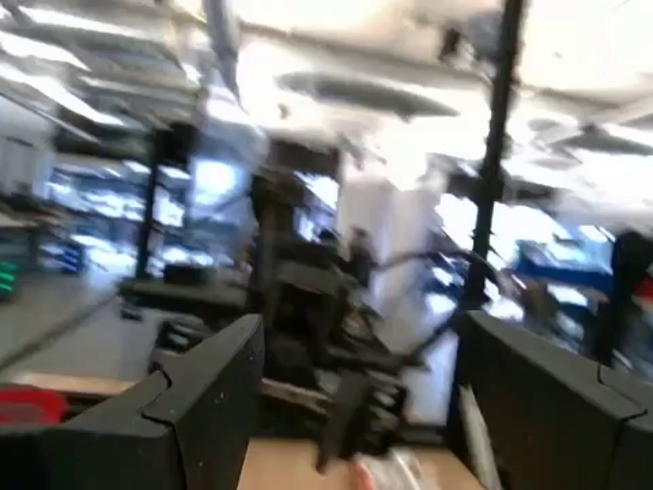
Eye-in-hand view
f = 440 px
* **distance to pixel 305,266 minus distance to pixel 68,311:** -13.0 ft.
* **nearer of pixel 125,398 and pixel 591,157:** Pixel 125,398.
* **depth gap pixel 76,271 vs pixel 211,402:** 16.4 ft.
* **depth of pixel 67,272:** 16.7 ft.
